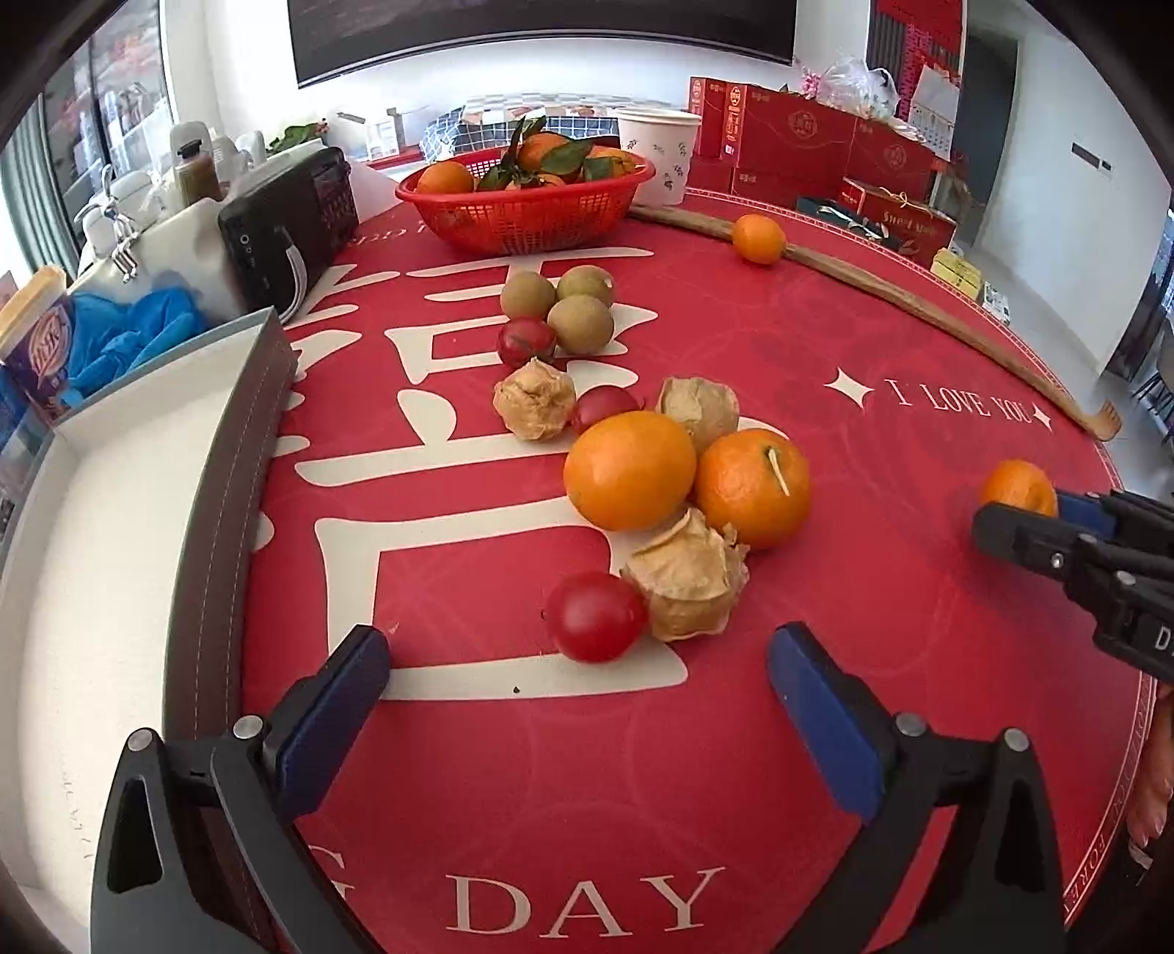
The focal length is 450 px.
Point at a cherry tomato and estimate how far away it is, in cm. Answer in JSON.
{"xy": [596, 614], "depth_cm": 9.7}
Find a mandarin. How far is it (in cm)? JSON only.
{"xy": [629, 472], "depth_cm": 11.1}
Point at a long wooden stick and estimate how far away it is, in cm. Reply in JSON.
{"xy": [935, 316], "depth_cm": 21.4}
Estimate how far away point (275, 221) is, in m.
0.179
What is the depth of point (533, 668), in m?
0.110
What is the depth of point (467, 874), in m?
0.078
